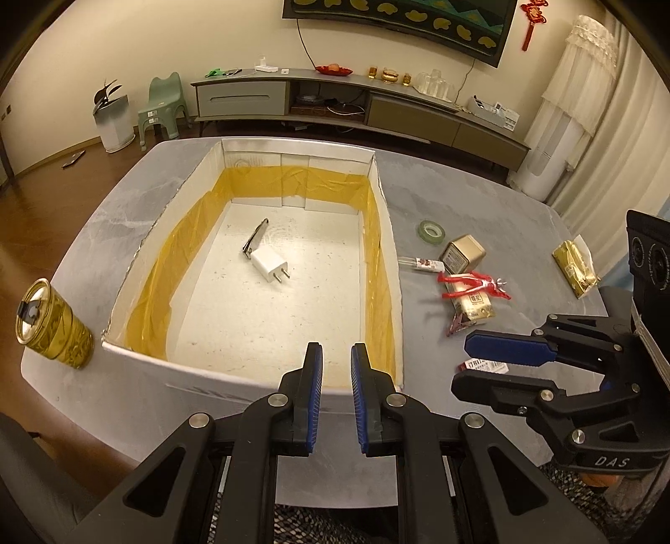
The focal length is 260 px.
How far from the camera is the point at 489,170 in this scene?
1.595 metres

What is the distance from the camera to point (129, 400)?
0.196 meters

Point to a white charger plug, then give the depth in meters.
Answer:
(268, 263), 0.305 meters

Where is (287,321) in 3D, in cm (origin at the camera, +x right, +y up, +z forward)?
(-5.4, -4.4, 28.8)

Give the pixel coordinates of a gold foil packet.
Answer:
(574, 268)

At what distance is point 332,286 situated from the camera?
0.323m

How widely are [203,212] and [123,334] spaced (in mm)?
189

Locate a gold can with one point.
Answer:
[50,326]

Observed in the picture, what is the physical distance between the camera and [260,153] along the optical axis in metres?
0.316

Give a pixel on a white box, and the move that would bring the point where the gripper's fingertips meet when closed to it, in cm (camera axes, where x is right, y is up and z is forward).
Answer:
(210,376), offset (-7.5, -2.2, 0.5)

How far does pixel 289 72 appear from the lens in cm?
116.5

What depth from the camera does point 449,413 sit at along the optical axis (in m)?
0.244

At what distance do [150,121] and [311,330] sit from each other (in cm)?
188.0

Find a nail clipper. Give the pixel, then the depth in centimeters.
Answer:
[255, 236], 33.9 centimeters

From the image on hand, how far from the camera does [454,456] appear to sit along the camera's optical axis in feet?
0.197

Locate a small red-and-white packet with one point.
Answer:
(483,365)

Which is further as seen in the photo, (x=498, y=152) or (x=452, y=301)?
(x=498, y=152)

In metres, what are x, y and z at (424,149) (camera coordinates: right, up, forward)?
(0.640, 0.953, 1.596)

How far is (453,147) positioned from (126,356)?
175.8 centimetres

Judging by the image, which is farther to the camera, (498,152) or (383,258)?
(498,152)

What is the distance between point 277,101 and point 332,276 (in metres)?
1.409

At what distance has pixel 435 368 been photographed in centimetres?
27.4

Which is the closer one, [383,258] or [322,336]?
[383,258]
